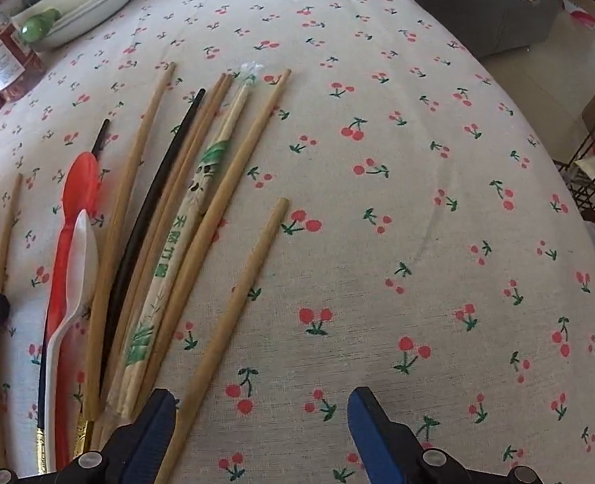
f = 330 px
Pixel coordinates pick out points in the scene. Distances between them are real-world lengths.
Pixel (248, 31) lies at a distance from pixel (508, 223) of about 22.4 cm.
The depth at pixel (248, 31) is 22.4 cm.
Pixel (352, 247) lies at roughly 14.4 cm from the camera.
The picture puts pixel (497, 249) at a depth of 14.0 cm.
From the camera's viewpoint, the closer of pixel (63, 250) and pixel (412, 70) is pixel (63, 250).
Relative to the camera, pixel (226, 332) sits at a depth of 13.0 cm.
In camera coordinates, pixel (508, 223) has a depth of 14.5 cm.
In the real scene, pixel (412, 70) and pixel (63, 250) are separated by 23.9 cm, point to point.
